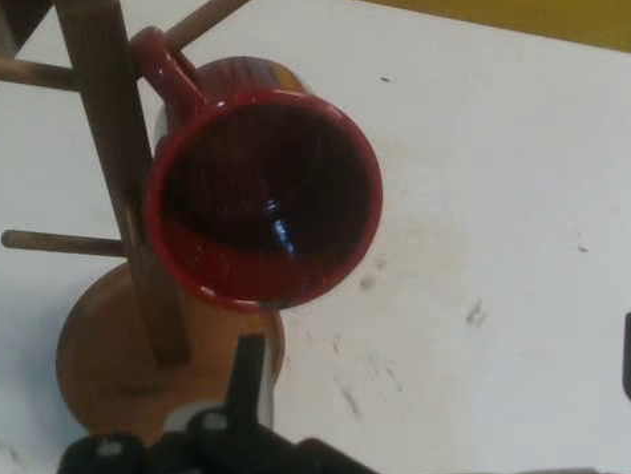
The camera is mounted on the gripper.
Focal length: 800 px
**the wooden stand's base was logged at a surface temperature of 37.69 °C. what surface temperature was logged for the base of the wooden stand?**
it was logged at 37.69 °C.

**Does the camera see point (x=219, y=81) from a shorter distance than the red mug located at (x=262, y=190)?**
Yes.

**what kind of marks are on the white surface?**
dark smudges and scuffs

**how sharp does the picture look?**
it's a bit soft and grainy, without much fine detail.

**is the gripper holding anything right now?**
no, it doesn't look like it's holding anything.

